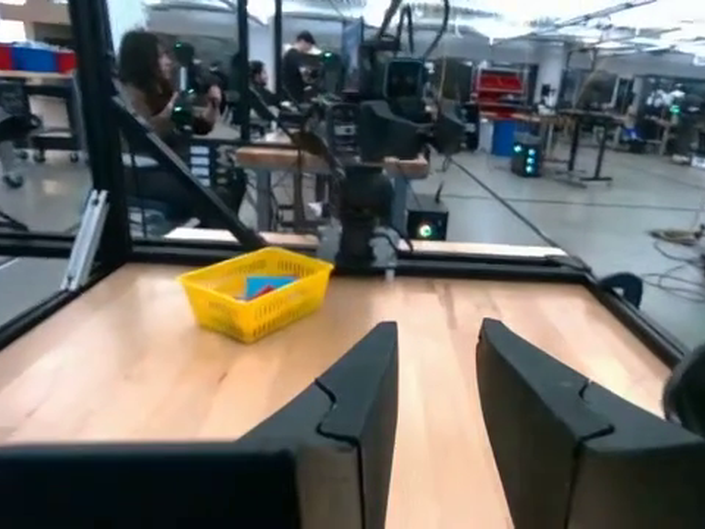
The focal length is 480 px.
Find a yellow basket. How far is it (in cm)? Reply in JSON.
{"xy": [231, 315], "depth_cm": 50.5}
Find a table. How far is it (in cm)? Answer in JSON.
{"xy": [77, 385], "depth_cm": 43.3}
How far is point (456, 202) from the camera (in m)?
4.753
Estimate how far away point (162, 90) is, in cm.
207.6
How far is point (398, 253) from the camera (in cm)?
77.7
